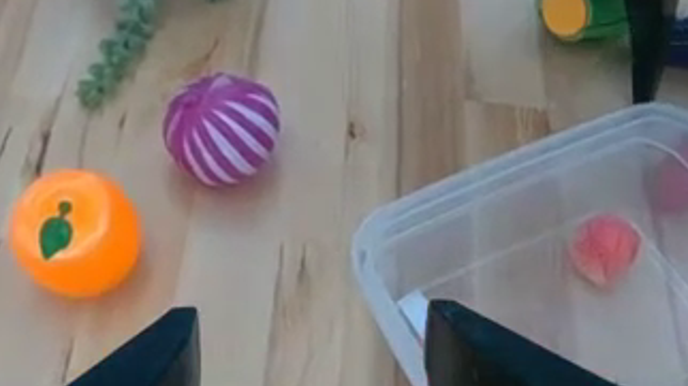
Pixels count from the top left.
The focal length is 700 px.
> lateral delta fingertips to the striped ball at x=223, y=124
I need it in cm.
Left 2.1 cm
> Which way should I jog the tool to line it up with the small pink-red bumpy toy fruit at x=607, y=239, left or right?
Right
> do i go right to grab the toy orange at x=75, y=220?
Nope
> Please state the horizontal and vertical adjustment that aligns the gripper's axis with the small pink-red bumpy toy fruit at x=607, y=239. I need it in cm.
Right 14.9 cm, then down 5.9 cm
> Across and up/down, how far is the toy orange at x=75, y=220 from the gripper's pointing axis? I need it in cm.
Left 7.8 cm, then down 4.1 cm
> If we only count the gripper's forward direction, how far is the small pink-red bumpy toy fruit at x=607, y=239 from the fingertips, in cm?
18.6 cm
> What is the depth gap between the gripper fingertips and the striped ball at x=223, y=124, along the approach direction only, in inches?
8.0 in
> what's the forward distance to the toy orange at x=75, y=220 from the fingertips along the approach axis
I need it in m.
0.161 m
